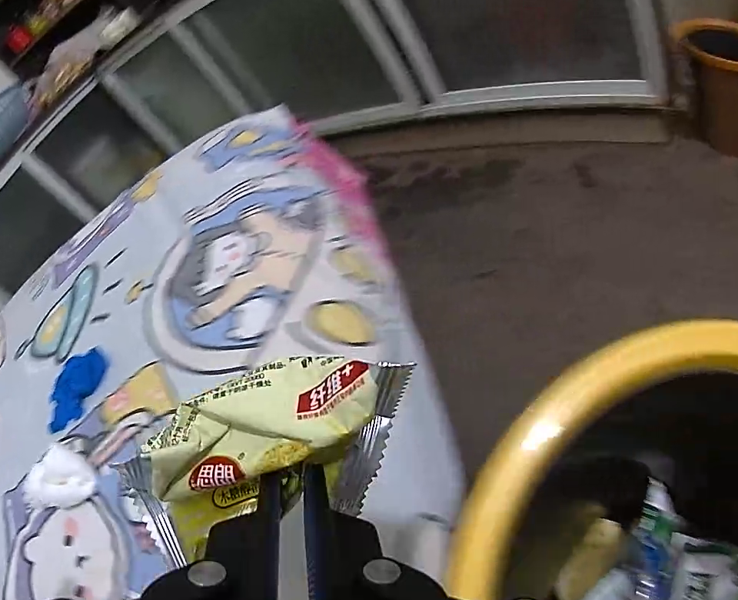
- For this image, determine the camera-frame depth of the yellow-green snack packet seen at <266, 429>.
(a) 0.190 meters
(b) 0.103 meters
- b
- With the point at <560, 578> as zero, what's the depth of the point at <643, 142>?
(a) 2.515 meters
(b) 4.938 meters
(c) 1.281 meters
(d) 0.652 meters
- d
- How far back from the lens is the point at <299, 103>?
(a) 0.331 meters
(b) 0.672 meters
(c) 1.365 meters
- c
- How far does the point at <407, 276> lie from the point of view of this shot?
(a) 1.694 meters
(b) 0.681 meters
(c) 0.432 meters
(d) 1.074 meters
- d
